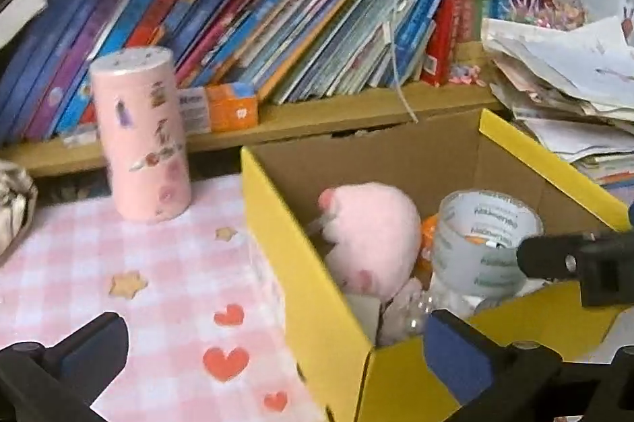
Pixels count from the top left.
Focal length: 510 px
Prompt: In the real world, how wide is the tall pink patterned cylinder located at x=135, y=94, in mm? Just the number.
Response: 82

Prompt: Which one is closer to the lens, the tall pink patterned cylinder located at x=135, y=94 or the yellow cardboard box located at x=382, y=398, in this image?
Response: yellow cardboard box

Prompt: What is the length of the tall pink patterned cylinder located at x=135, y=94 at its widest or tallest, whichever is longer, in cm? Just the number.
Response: 17.7

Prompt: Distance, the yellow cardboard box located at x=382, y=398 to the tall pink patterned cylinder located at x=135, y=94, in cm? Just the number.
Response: 33.1

